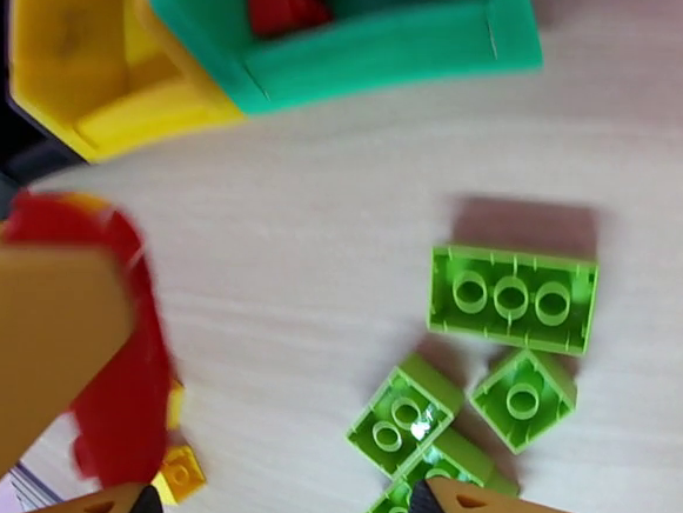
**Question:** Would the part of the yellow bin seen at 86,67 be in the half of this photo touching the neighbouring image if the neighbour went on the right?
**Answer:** No

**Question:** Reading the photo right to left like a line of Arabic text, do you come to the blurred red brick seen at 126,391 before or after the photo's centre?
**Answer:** After

